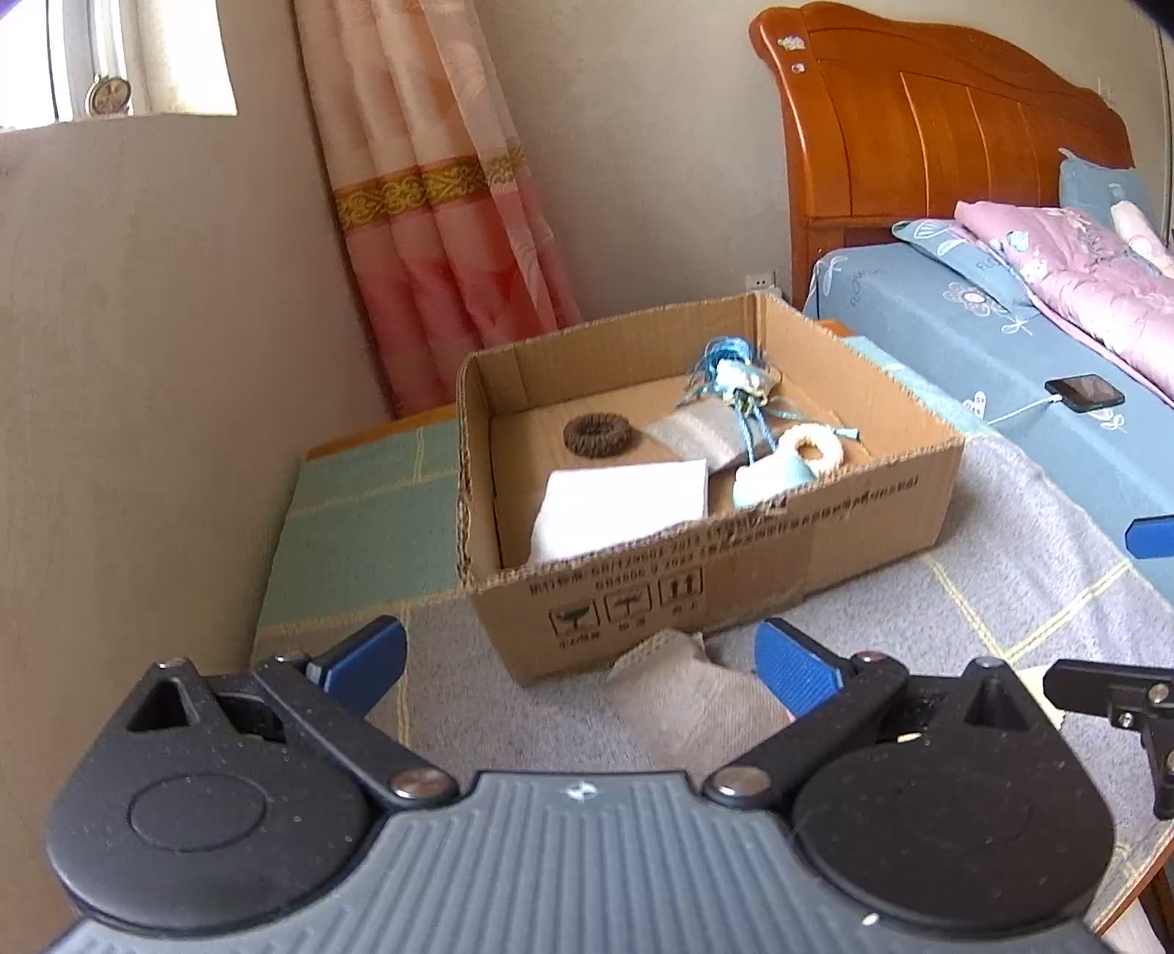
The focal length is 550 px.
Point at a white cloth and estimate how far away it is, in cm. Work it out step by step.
Location: (593, 508)
Endpoints: (537, 517), (707, 503)
Size in pixels = √((707 - 537)² + (517 - 503)²) = 171 px
Physical size ≈ 9.6 cm
Depth = focal length · physical size / size in pixels = 550 · 9.6 / 171 = 30.9 cm
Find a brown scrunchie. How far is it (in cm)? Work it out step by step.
Location: (588, 435)
Endpoints: (563, 435), (631, 435)
Size in pixels = 631 - 563 = 68 px
Physical size ≈ 4.5 cm
Depth = focal length · physical size / size in pixels = 550 · 4.5 / 68 = 36.4 cm
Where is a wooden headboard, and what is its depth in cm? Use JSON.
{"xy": [902, 120], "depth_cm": 89.0}
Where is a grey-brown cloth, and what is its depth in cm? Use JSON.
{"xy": [695, 713], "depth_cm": 20.7}
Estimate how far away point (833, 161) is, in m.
0.928
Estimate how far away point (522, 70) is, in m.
0.888
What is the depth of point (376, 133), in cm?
61.6
